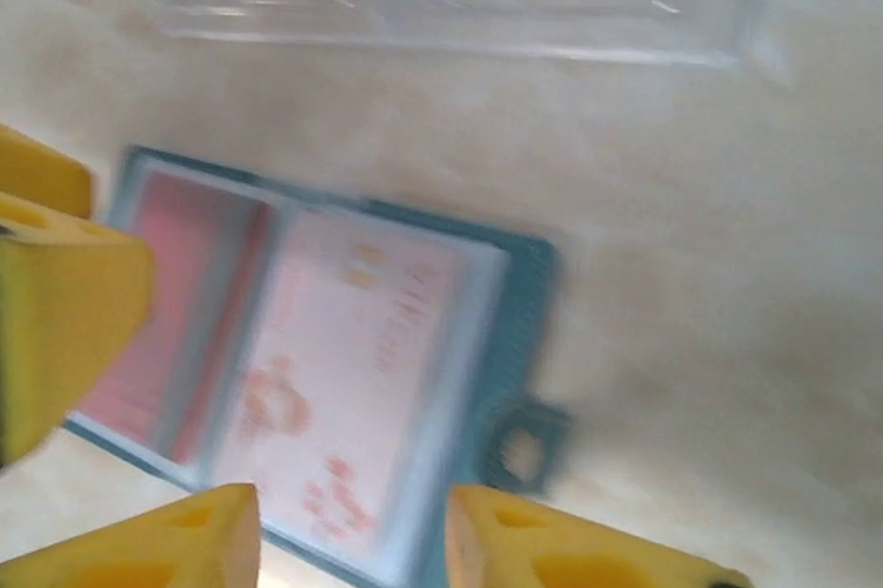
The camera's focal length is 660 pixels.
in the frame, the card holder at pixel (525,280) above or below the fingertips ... above
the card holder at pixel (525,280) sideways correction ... right 4.5 cm
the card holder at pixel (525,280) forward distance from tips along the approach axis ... 8.2 cm
